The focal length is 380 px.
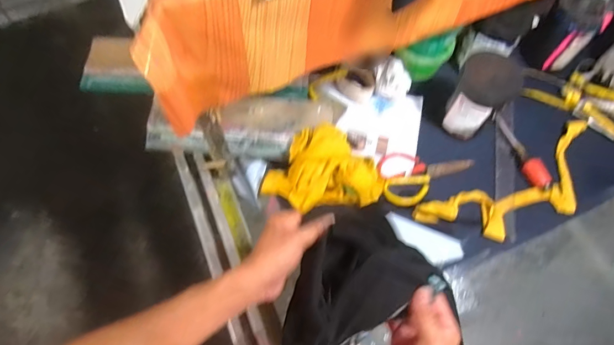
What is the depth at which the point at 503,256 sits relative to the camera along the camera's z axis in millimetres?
682

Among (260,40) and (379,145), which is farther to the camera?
(379,145)

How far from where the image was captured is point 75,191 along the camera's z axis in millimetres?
1525

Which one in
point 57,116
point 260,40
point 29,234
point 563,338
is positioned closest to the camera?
point 260,40

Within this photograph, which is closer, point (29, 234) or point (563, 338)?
point (563, 338)

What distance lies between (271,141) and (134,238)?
3.257 ft

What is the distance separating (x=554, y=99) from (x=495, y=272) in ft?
1.384

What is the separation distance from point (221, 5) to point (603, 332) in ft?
2.561

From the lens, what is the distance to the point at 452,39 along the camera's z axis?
2.470ft

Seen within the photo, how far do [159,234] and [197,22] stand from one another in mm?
1256

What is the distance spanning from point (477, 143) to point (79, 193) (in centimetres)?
145.3

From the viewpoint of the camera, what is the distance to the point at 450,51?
0.790 meters

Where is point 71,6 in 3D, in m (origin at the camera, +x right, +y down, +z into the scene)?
(-1.027, -0.727, 1.704)

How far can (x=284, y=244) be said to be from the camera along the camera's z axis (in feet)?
1.465

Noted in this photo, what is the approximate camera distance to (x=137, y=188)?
4.807ft

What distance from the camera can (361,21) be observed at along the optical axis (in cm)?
51.1

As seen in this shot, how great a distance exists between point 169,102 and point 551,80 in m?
0.803

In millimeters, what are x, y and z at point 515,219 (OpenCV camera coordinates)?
(403, 91, 710)

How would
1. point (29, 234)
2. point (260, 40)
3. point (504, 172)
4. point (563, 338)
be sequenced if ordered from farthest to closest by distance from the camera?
1. point (29, 234)
2. point (504, 172)
3. point (563, 338)
4. point (260, 40)

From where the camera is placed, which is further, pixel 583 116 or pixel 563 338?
pixel 583 116

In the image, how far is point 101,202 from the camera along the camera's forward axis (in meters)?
1.492

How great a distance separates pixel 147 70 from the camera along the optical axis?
0.405 m

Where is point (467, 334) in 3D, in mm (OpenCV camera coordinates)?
(273, 274, 626)
